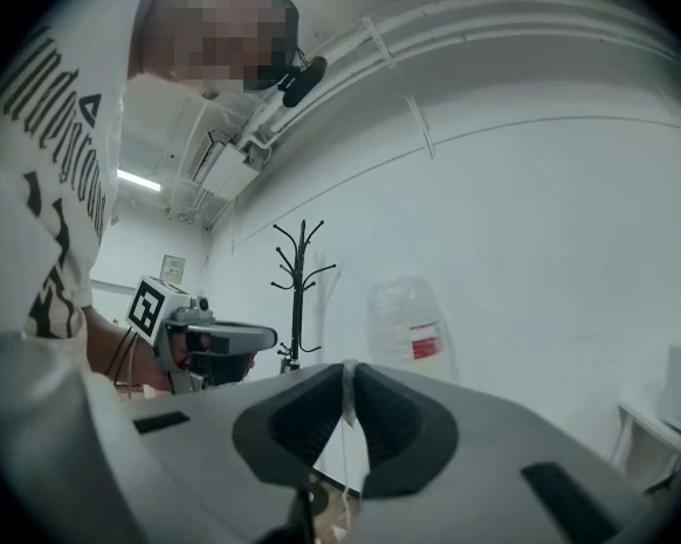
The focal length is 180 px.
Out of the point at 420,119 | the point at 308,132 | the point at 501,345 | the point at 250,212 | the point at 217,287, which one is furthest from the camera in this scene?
the point at 217,287

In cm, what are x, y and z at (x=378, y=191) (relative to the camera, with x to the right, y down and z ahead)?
(22.4, -48.3, 98.9)

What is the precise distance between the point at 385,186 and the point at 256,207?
5.759 ft

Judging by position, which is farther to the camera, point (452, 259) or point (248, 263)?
point (248, 263)

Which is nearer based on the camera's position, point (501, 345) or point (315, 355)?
point (501, 345)

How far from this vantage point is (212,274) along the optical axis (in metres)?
2.85

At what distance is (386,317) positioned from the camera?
54.1 cm

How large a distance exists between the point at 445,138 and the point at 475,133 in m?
0.17

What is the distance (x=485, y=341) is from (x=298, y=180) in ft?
5.96

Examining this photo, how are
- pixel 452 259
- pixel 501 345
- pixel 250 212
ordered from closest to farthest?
pixel 501 345
pixel 452 259
pixel 250 212

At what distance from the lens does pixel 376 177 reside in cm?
101.9

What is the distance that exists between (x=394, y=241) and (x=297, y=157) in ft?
5.20

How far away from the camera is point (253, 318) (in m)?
1.58

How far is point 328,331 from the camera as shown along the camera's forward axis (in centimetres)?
101.2

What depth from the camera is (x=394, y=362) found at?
0.50m

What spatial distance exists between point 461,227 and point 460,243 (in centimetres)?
7.7

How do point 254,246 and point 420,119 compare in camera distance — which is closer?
point 420,119

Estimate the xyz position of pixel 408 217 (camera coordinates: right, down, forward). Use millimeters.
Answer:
(346, -281, 842)

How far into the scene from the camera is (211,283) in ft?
9.26

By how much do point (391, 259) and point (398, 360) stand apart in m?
0.50

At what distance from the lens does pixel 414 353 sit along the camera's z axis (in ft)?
1.56

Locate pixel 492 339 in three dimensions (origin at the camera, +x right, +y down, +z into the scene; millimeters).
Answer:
(580, 259, 523)

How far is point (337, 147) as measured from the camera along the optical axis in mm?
1333
